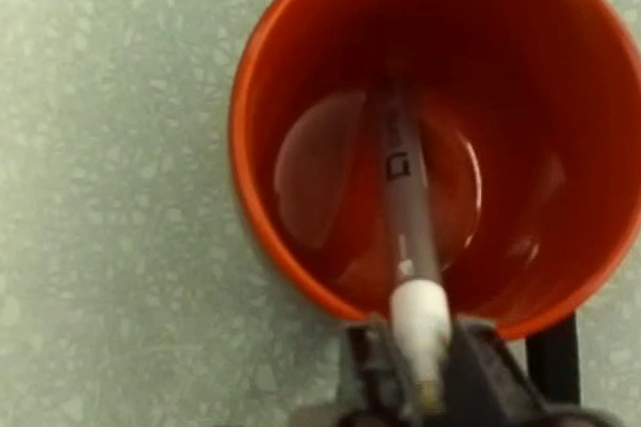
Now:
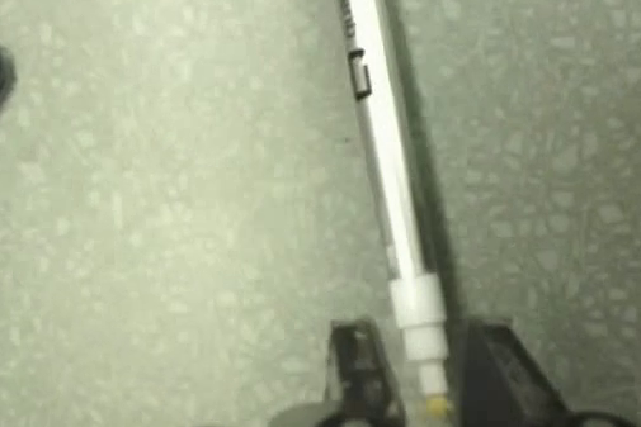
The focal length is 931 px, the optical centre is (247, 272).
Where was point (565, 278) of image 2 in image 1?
[136, 259]
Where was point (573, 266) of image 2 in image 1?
[143, 251]
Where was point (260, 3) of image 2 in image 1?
out of view
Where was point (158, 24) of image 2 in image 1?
out of view
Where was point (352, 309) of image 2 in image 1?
out of view
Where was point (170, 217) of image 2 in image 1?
out of view
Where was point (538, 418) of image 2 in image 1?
on the gripper
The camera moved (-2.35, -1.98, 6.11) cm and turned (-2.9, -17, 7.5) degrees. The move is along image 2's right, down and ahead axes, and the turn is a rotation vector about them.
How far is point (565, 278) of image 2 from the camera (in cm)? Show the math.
Match in image 1: (136, 259)
Lens distortion: small
Corrected for the turn = (136, 259) rotated by (2.9, 17, -7.5) degrees = (410, 208)
Parallax in x = 410 - 565 = -155 px
Pixels from centre = 410 - 247 = 163 px
Depth = (focal length * move right - pixels from centre * move ahead) / parallax = (931 * (-2.35) - 163 * 6.11) / (-155) = (-2187.85 - 995.93) / (-155) = -3183.78 / (-155) = 20.5 cm
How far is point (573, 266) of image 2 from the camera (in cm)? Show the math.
Match in image 1: (143, 251)
Lens distortion: small
Corrected for the turn = (143, 251) rotated by (2.9, 17, -7.5) degrees = (416, 199)
Parallax in x = 416 - 573 = -157 px
Pixels from centre = 416 - 247 = 169 px
Depth = (focal length * move right - pixels from centre * move ahead) / parallax = (931 * (-2.35) - 169 * 6.11) / (-157) = (-2187.85 - 1032.59) / (-157) = -3220.44 / (-157) = 20.5 cm
